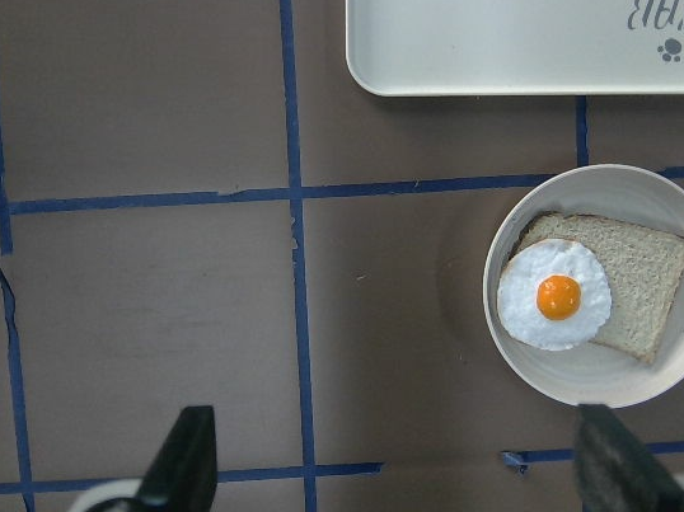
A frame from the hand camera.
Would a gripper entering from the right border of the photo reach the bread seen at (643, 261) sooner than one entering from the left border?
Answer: yes
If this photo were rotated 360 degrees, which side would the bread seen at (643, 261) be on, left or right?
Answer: right
